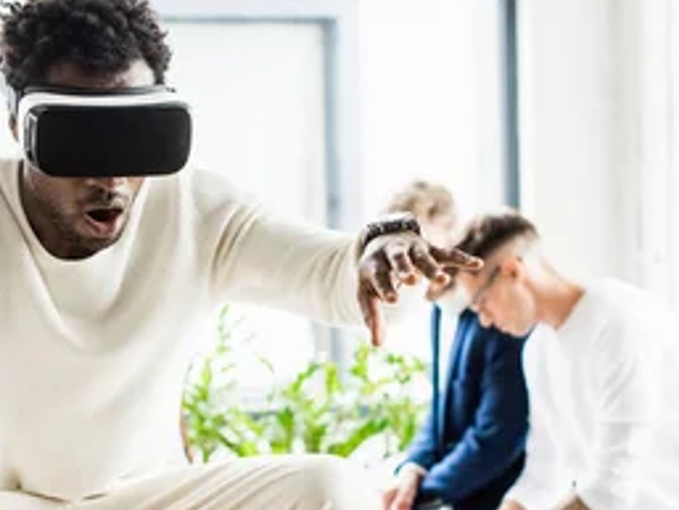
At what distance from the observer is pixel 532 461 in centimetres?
460

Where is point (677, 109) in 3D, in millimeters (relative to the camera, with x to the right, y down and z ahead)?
(946, -405, 5761)

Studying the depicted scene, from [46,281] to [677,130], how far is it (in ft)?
10.9

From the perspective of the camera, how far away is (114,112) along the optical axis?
99.2 inches

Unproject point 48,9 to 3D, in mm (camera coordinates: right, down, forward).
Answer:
(-385, -325, 2699)

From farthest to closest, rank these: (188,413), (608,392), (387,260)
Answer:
1. (188,413)
2. (608,392)
3. (387,260)

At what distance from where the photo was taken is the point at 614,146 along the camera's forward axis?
607 cm

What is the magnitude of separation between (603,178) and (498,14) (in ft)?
1.92

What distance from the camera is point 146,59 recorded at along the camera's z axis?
107 inches

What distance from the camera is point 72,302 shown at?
9.03ft

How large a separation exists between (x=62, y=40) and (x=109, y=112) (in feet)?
0.69

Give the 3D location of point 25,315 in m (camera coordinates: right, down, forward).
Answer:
(-0.42, 0.08, 2.71)

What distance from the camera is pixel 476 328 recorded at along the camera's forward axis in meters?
4.72

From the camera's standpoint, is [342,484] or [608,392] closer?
[342,484]

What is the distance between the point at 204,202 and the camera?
9.47 ft

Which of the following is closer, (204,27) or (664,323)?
(664,323)

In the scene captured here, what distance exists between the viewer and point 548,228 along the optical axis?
6.01 meters

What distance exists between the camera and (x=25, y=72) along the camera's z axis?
107 inches

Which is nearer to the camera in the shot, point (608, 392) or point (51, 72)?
point (51, 72)

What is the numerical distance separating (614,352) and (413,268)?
1742mm

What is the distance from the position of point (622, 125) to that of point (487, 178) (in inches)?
16.9

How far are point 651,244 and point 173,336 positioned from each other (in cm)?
328

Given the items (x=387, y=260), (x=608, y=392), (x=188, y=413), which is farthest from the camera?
(x=188, y=413)
